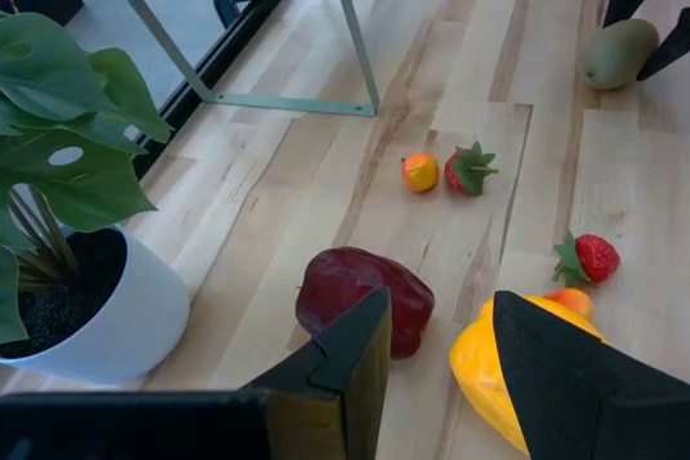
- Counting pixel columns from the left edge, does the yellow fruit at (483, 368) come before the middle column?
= no
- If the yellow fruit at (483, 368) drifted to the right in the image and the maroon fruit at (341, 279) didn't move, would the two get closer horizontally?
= no
